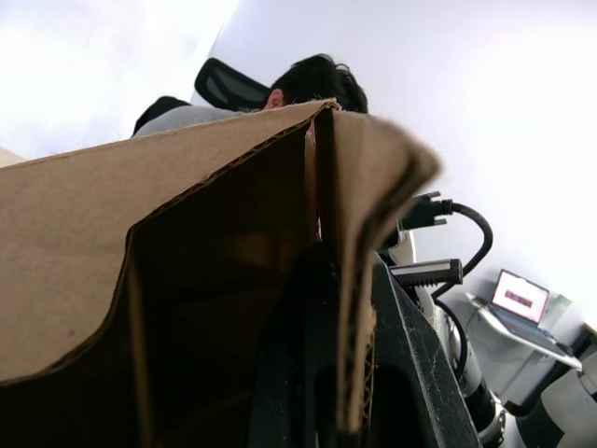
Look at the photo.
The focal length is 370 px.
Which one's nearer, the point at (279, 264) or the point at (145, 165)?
point at (145, 165)
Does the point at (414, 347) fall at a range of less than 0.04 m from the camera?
No.
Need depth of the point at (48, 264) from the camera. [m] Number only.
0.063
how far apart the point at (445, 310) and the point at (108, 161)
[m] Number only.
0.294
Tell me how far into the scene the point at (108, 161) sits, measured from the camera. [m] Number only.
0.072
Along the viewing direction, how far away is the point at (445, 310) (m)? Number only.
0.305
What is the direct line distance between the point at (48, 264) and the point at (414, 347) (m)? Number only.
0.065
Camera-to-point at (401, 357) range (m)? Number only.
0.061
